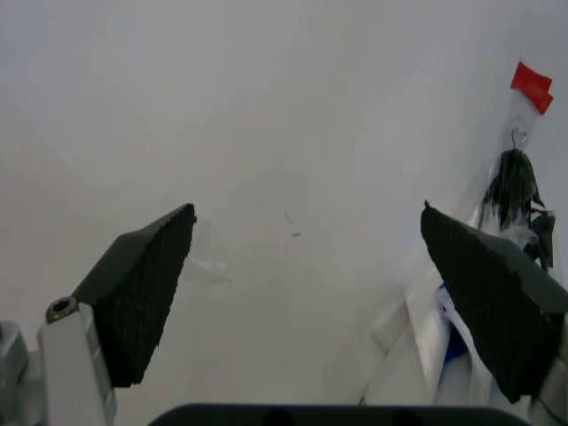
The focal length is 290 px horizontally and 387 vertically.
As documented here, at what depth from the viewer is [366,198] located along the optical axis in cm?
38.7

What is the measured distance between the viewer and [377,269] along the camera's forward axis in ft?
1.324

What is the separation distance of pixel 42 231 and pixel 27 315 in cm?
9.3

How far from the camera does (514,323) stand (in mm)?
79

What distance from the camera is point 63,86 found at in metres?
0.340

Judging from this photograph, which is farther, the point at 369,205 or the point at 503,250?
the point at 369,205

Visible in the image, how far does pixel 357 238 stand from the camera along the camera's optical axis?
1.295 feet

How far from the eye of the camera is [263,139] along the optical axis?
0.366m

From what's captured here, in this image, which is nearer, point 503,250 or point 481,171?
point 503,250

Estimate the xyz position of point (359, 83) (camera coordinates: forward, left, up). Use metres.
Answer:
(0.362, -0.098, 0.125)

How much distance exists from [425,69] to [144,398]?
1.682 ft

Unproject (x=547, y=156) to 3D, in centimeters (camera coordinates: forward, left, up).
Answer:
(39.0, -36.2, 6.1)

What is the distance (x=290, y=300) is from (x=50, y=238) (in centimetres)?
32.1

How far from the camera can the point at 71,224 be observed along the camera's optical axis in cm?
36.7

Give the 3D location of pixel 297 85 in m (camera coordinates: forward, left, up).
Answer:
(0.358, -0.019, 0.122)

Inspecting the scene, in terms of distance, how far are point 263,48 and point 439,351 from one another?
33.6 centimetres

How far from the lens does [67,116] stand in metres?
0.346

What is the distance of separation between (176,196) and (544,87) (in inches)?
19.50

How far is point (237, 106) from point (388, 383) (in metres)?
0.342

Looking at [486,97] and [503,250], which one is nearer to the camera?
[503,250]

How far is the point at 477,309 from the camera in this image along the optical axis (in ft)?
0.303
